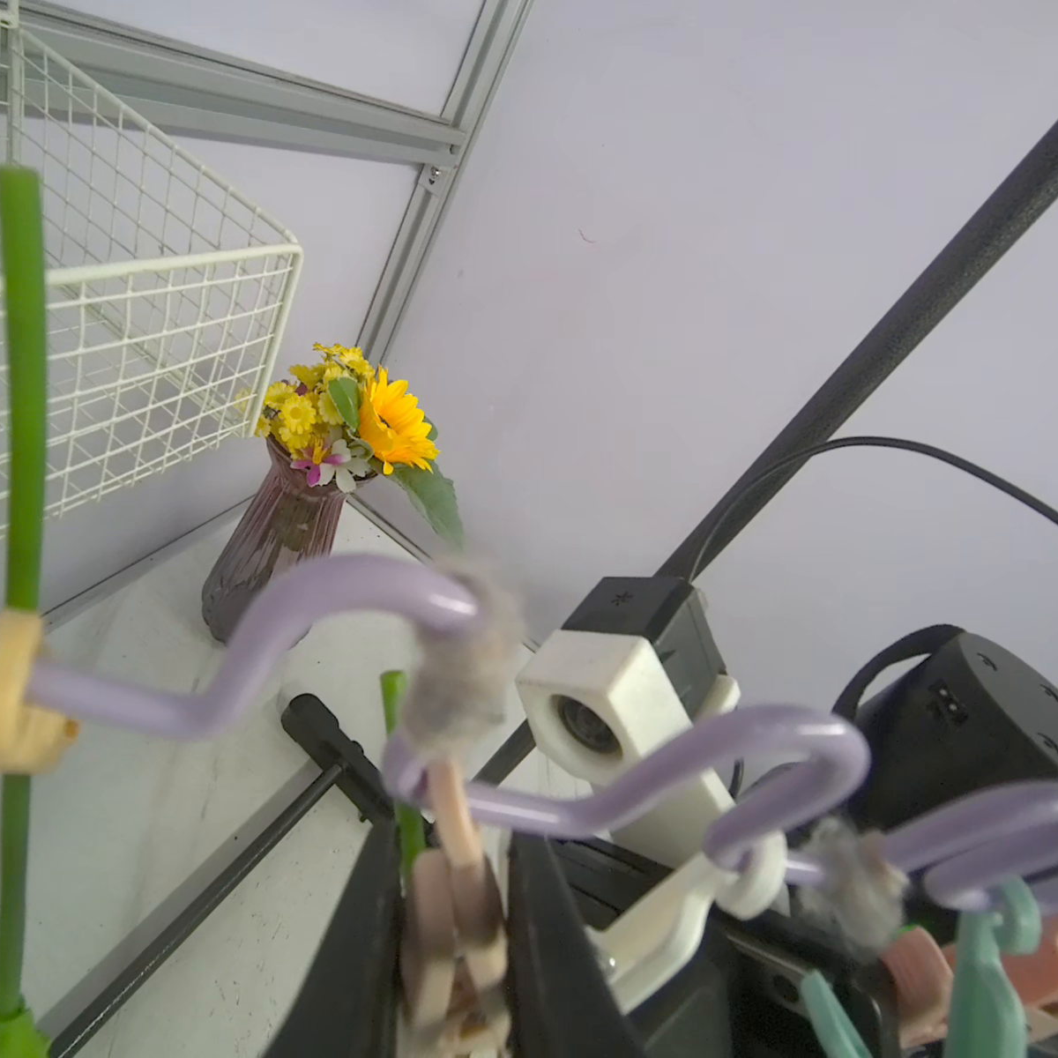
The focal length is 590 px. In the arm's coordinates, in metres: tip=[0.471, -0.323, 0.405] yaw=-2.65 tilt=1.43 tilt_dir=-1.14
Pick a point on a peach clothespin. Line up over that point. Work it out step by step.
Peach clothespin: at (453, 906)
Spot straight below the gripper: (460, 857)
Offset right in the picture ≈ -0.006 m
Offset up in the picture ≈ -0.011 m
Picture right, in the arm's axes = (cos(yaw), sin(yaw)) = (cos(-2.65), sin(-2.65)) = (-0.882, -0.472)
Picture up, in the arm's axes = (-sin(yaw), cos(yaw)) = (0.472, -0.882)
Move = offset right × picture right + offset up × picture up = -0.006 × (-0.882, -0.472) + (-0.011) × (0.472, -0.882) = (0.000, 0.013) m
Goal = tip + move = (0.471, -0.323) + (0.000, 0.013) = (0.471, -0.310) m
Distance to move = √(0.000² + 0.013²) = 0.013 m
Already lined up (within 0.02 m)? 0.013 < 0.02, so yes
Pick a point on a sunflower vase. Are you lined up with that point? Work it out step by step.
Sunflower vase: at (286, 530)
Spot straight below the gripper: (460, 857)
Offset right in the picture ≈ -0.048 m
Offset up in the picture ≈ 0.339 m
Picture right, in the arm's axes = (cos(yaw), sin(yaw)) = (cos(-2.65), sin(-2.65)) = (-0.882, -0.472)
Picture up, in the arm's axes = (-sin(yaw), cos(yaw)) = (0.472, -0.882)
Move = offset right × picture right + offset up × picture up = -0.048 × (-0.882, -0.472) + 0.339 × (0.472, -0.882) = (0.202, -0.276) m
Goal = tip + move = (0.471, -0.323) + (0.202, -0.276) = (0.673, -0.599) m
Distance to move = √(0.202² + (-0.276)²) = 0.342 m
Lined up (within 0.02 m)? 0.342 ≥ 0.02, so no
